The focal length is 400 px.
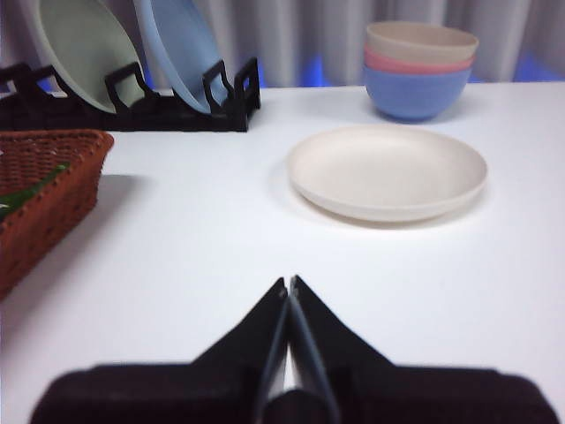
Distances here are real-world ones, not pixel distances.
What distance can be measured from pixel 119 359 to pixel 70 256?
133mm

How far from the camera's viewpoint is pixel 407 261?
0.32 metres

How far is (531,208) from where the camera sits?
37.7cm

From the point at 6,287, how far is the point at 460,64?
1.746 feet

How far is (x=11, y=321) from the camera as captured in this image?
282mm

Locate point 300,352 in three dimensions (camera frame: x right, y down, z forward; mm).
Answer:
(3, 36, 101)

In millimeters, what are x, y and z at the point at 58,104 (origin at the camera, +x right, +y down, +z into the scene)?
(-369, -170, 641)

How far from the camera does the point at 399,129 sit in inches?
19.27

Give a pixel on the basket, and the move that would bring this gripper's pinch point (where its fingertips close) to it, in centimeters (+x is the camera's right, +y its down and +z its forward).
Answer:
(48, 190), offset (-18.5, -4.2, 17.3)

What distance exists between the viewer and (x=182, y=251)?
34.4 cm

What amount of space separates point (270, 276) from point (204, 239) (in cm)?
8.0

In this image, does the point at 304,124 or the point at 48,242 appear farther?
the point at 304,124

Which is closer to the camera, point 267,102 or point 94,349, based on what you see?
point 94,349

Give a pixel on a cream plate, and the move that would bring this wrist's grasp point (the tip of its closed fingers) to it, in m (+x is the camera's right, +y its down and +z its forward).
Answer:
(387, 169), offset (0.110, -0.073, 0.313)

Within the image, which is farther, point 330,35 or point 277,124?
point 330,35

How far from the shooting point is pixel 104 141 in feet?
1.27

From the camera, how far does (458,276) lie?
30.4 cm

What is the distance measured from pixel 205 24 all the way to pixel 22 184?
0.38 meters

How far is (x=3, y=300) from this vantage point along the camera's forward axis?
29.9 cm
